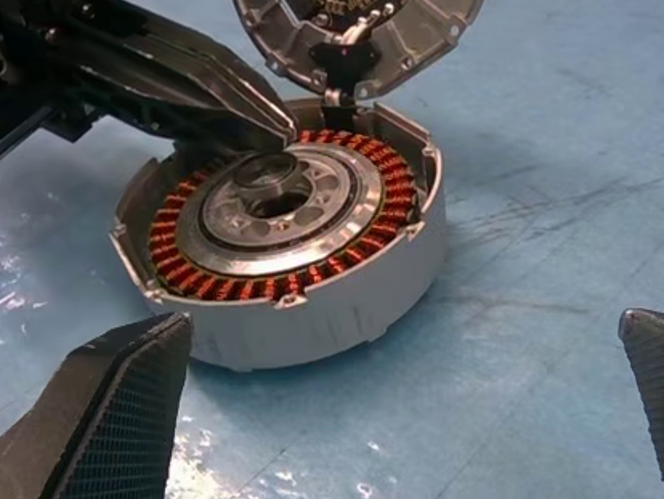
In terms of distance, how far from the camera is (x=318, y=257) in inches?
6.38

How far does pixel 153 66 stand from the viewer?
0.591 feet

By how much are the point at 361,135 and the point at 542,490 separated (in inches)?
4.77

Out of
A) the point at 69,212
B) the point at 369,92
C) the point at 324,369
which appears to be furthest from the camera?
the point at 69,212

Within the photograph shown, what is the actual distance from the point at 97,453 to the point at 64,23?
15.2cm

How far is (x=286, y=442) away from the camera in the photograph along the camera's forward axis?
6.19 inches

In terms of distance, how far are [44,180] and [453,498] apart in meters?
0.214

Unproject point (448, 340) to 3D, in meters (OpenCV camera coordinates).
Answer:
(0.032, 0.025, 0.171)

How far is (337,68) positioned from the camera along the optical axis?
203mm

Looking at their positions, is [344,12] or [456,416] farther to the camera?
[344,12]

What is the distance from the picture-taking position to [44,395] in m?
0.074

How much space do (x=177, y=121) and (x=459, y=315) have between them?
0.098m

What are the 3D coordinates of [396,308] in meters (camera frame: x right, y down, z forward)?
(0.017, 0.015, 0.160)

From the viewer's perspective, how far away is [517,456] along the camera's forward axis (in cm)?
14.4

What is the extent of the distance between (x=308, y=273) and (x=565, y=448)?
0.073 metres

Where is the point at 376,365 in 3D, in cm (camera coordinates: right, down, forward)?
(1.2, 3.1, 17.0)

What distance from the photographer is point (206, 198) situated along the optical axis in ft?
0.622

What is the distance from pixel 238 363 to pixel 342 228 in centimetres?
4.4

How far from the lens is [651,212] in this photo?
191 millimetres

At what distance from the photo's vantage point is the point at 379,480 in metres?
0.145

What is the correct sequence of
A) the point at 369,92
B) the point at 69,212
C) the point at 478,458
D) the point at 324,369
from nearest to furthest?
the point at 478,458 < the point at 324,369 < the point at 369,92 < the point at 69,212

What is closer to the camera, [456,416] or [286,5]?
[456,416]
